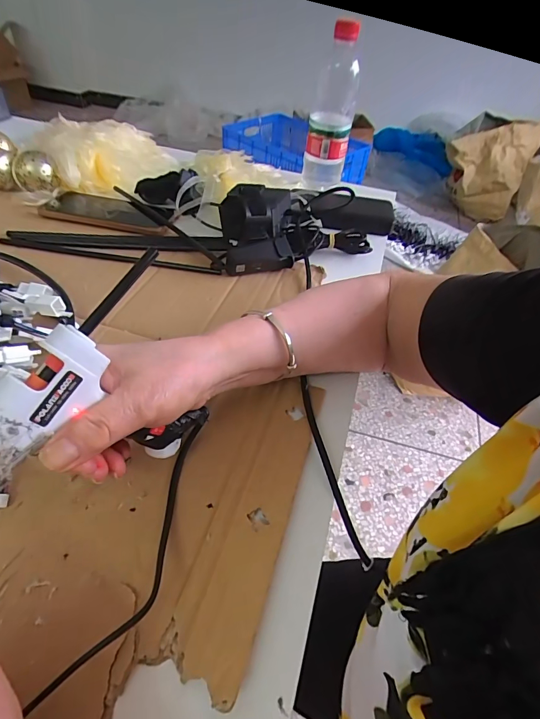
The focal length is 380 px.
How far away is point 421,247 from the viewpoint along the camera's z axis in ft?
6.940

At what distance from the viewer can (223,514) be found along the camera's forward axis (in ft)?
0.848

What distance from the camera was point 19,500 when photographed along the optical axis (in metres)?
0.254

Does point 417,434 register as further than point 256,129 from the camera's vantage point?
No

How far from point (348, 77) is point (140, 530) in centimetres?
63.5

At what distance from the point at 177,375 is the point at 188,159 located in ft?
2.086

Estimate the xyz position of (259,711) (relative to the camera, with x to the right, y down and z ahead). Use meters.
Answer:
(-0.006, 0.182, 0.198)

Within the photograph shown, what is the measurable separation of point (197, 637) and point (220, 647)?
0.046 feet

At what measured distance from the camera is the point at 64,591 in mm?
220

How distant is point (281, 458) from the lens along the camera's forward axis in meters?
0.293

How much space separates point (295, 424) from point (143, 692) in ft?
0.617

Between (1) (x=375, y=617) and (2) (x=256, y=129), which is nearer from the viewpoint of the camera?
(1) (x=375, y=617)

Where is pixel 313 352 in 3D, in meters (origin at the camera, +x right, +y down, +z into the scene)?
(0.035, -0.006, 0.305)

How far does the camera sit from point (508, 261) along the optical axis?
4.400ft

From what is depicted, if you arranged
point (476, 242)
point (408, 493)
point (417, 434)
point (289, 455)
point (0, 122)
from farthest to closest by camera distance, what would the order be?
1. point (476, 242)
2. point (417, 434)
3. point (408, 493)
4. point (0, 122)
5. point (289, 455)

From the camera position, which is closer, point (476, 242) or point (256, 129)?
point (476, 242)

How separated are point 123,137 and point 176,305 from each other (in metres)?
0.390

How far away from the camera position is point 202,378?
0.239 meters

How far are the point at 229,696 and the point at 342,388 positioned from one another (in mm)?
230

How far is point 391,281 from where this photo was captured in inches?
13.08

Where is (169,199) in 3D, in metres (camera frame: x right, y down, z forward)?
(-0.148, -0.236, 0.566)

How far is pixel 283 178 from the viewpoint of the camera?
0.655 meters

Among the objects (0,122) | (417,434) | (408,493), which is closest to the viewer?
(0,122)
